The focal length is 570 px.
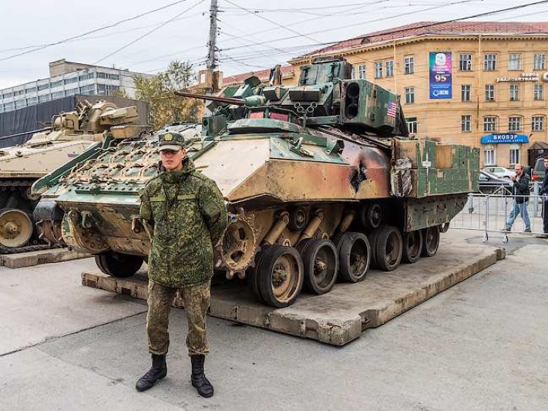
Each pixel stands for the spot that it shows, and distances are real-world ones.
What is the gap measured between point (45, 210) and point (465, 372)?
17.9ft

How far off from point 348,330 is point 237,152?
7.36ft

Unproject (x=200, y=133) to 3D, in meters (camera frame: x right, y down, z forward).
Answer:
(-1.00, -0.98, 7.72)

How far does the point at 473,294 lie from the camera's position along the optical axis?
25.4 ft

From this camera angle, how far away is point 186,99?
84.0ft

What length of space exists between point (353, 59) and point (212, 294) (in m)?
39.9

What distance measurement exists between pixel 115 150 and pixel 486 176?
921 inches

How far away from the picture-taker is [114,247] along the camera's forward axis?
23.1 feet

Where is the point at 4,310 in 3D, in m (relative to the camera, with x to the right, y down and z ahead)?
(-3.41, 1.33, 7.18)

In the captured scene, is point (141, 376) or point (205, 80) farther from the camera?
point (205, 80)

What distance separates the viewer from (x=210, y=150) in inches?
259

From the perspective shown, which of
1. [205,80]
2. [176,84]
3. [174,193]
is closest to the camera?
[174,193]

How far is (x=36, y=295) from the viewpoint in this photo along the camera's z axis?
26.2 ft

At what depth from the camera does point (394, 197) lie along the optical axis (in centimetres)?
866

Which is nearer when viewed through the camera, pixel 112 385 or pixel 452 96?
pixel 112 385

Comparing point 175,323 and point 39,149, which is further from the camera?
point 39,149

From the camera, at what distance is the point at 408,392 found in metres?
4.46

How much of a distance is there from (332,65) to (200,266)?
221 inches

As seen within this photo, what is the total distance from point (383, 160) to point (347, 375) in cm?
411

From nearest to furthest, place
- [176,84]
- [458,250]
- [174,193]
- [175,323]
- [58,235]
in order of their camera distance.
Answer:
[174,193] < [175,323] < [58,235] < [458,250] < [176,84]

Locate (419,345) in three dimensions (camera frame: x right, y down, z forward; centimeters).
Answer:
(143, 138, 558)

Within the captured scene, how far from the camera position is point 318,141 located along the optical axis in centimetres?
717

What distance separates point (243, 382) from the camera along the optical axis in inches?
185
